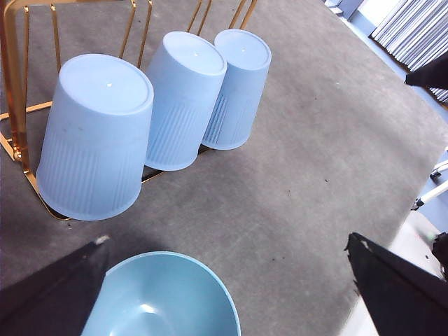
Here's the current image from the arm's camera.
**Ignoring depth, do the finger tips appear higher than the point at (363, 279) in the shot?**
Yes.

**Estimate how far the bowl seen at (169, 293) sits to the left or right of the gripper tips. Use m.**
Estimate: 0.053m left.

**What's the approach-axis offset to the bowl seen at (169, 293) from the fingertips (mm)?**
About 117mm, forward only.

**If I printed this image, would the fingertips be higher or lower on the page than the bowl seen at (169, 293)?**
The fingertips are higher in the image.

